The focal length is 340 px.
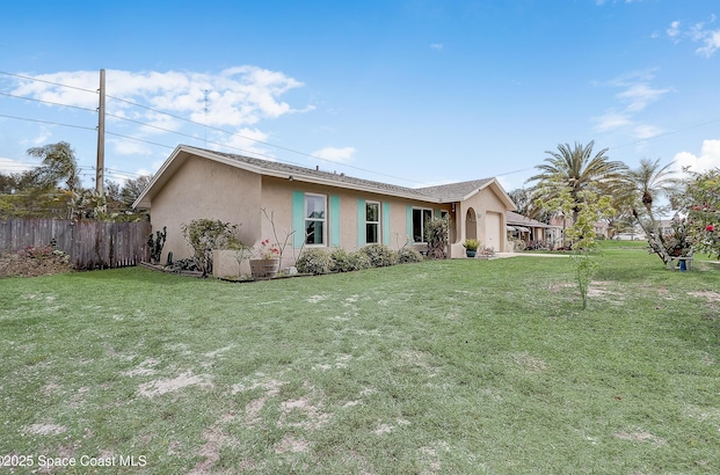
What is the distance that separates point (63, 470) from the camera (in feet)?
7.13

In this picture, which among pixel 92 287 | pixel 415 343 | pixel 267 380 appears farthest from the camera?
pixel 92 287

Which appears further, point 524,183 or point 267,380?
point 524,183

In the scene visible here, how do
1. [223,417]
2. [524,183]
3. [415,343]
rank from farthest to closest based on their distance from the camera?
[524,183] > [415,343] > [223,417]

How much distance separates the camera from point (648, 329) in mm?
4790

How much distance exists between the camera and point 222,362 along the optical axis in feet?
12.3

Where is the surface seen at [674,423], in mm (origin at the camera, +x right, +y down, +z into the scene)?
(2401, 1422, 2584)

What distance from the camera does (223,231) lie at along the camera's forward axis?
430 inches

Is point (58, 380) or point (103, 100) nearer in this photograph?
point (58, 380)

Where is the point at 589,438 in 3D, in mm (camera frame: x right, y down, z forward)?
(1634, 1431, 2411)

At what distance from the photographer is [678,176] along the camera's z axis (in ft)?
58.4

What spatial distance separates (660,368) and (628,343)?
0.77 metres

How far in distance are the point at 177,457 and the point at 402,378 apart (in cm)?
196

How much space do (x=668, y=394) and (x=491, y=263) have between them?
1112 cm

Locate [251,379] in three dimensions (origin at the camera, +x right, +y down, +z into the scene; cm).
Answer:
(-106, 139, 335)

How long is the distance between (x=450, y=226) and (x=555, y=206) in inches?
493

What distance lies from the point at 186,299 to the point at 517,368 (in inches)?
242

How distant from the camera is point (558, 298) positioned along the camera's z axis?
677cm

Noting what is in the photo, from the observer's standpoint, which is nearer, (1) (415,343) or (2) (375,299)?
(1) (415,343)

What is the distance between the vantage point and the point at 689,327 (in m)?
4.85

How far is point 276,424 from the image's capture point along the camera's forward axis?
2.60m

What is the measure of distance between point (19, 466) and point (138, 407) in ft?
2.44

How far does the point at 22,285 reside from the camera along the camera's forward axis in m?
8.34
